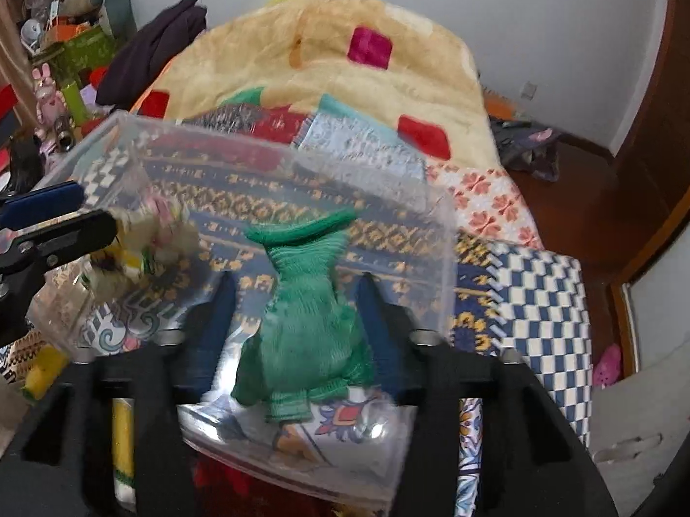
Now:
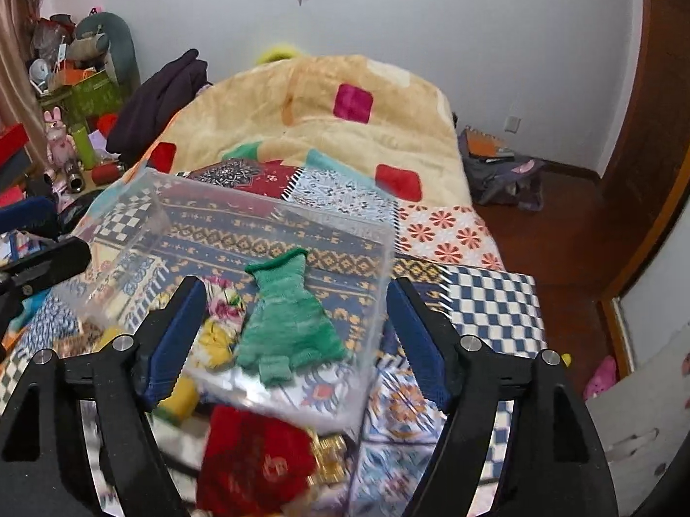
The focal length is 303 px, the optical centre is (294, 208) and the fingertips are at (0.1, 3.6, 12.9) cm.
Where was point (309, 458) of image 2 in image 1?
out of view
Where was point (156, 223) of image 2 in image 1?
[132, 180]
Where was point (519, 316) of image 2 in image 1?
[569, 309]
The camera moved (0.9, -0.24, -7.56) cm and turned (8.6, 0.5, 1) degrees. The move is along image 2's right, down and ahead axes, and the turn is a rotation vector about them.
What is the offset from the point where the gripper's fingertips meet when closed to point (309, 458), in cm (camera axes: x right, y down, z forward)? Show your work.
Match in image 1: out of view, so can't triangulate
Depth by eye ~ 12.7 cm
Right of the camera ~ 0.8 cm
Down from the camera ~ 14.1 cm
Offset = (right, down, depth) - fingertips = (0.8, 14.1, 12.7) - (0.1, 3.6, 12.9) = (0.7, 10.5, -0.2) cm
Would the fingertips close on that exact spot? no
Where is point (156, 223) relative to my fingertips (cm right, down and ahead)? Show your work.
Match in image 1: (132, 180)
Lens distortion: too large to triangulate
Depth by eye ~ 32.4 cm
Right of the camera ~ -16.0 cm
Down from the camera ~ 1.8 cm
Offset = (right, down, depth) - fingertips = (-16.0, 1.8, 32.4) - (0.1, 3.6, 12.9) = (-16.1, -1.8, 19.5) cm
Would the fingertips close on that exact spot? no
